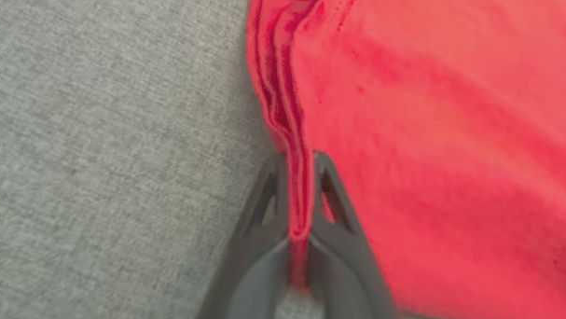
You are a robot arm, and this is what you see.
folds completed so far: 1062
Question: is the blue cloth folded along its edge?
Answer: the cloth is red, not blue

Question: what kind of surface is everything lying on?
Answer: a grey, fabric-like surface

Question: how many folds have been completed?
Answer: 1062 folds

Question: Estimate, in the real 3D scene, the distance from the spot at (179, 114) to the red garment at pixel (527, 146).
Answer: Estimated: 12.7 centimeters.

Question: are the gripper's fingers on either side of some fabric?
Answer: yes, there's fabric between the two fingers.

